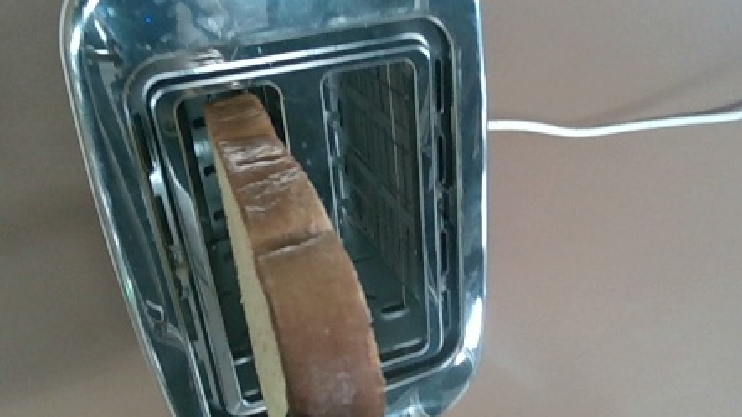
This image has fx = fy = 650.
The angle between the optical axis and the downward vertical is 31 deg.
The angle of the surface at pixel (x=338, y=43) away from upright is 84 deg.
